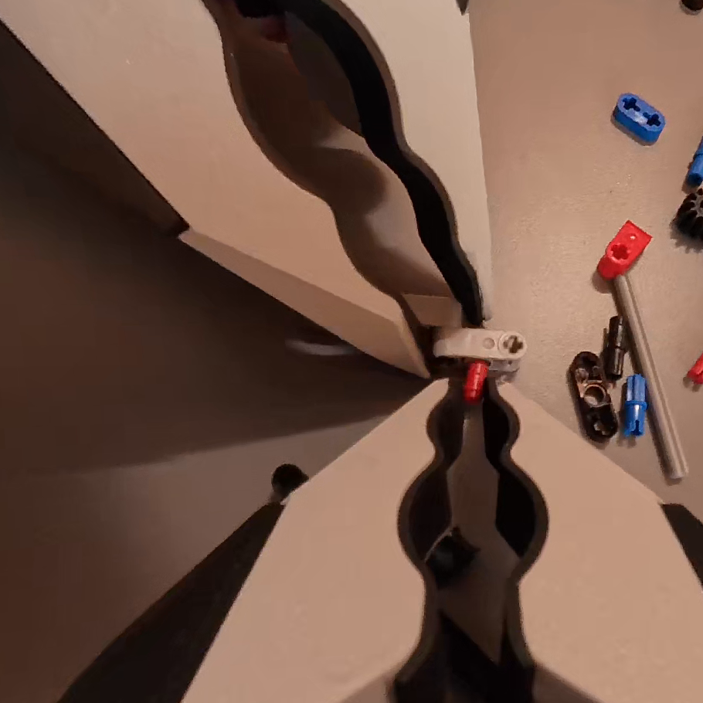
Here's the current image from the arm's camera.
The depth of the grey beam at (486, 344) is 15 cm.
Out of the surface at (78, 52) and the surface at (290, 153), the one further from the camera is the surface at (290, 153).
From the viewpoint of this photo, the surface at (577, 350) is 16 cm away.
